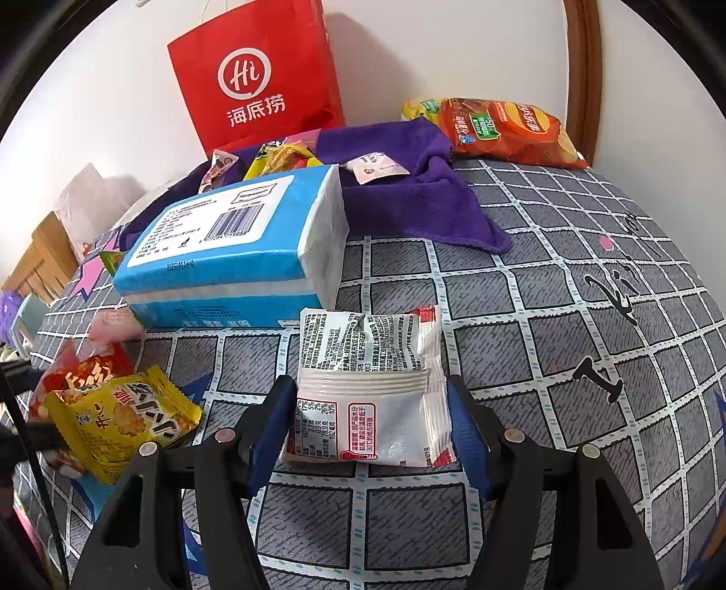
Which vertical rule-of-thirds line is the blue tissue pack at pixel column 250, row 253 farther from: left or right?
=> right
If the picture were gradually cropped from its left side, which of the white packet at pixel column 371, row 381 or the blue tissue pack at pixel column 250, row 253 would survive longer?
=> the white packet
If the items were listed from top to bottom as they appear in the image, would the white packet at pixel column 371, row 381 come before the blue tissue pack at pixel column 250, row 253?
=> no
